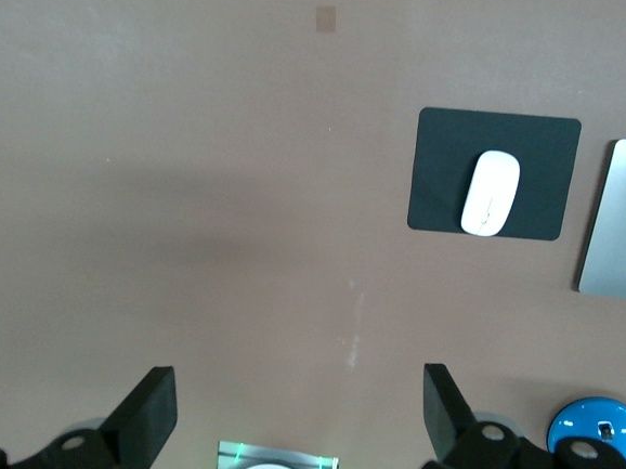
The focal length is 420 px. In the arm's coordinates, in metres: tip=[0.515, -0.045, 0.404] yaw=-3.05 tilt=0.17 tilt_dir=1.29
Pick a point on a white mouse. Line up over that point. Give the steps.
White mouse: pixel (496, 171)
Spot straight below the gripper: (339, 185)
Gap right in the picture: about 0.201 m
Gap up in the picture: about 0.019 m
Picture right, in the arm's axes = (cos(yaw), sin(yaw)) = (cos(-3.05), sin(-3.05)) = (-0.996, -0.091)
Picture up, in the arm's axes = (-sin(yaw), cos(yaw)) = (0.091, -0.996)
Move = gap right * picture right + gap up * picture up = 0.201 * (-0.996, -0.091) + 0.019 * (0.091, -0.996) = (-0.198, -0.037) m
Target = tip + move = (0.515, -0.045) + (-0.198, -0.037) = (0.317, -0.082) m
Distance to move = sqrt((-0.198)^2 + (-0.037)^2) = 0.201 m
Lined up before moving (within 0.02 m)? 0.201 >= 0.02, so no
